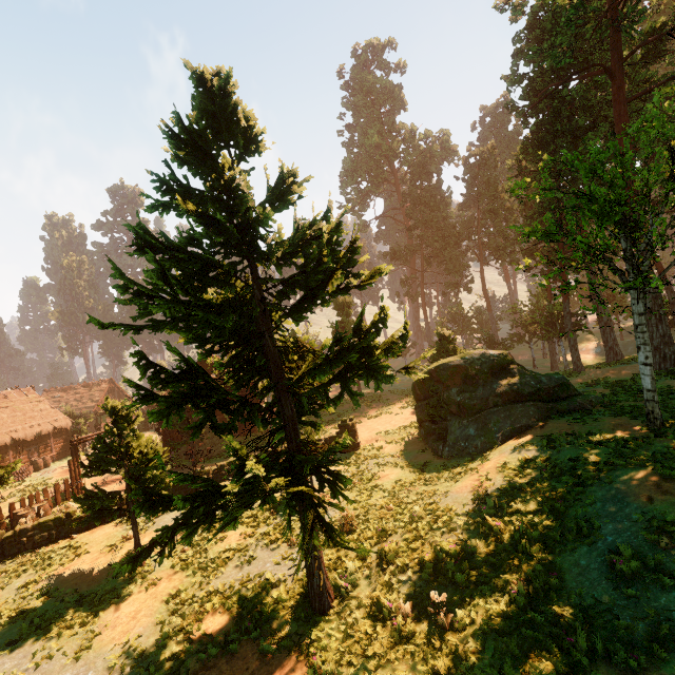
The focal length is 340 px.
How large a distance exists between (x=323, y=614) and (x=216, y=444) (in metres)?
20.0

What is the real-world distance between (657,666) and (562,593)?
1.89 meters

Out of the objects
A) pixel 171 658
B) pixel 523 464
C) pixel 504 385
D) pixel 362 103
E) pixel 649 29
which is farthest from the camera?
pixel 362 103

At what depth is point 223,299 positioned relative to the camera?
1012 cm

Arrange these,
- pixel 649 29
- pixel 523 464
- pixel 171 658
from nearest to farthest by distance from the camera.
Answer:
pixel 171 658, pixel 523 464, pixel 649 29

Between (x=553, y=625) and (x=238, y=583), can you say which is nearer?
(x=553, y=625)

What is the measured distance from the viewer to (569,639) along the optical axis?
641cm

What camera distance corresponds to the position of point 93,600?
429 inches

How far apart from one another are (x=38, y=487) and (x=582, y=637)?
3314cm

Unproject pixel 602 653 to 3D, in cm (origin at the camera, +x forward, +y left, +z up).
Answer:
(607, -477, -568)

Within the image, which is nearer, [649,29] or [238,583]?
[238,583]

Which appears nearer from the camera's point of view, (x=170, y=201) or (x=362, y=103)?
(x=170, y=201)

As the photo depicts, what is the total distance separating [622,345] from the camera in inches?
1679

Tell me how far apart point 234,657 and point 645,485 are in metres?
11.7

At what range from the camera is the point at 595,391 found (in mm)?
20703

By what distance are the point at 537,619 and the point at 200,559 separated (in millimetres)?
10568

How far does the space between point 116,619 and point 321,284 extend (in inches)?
457

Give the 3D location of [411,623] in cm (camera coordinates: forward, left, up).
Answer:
(799, -176, -678)

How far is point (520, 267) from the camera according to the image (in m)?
14.4

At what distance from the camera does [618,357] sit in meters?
28.4

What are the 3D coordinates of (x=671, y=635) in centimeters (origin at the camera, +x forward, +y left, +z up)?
(595, -588, -525)

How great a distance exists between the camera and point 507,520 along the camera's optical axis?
10.2 meters

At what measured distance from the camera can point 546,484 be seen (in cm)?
1091
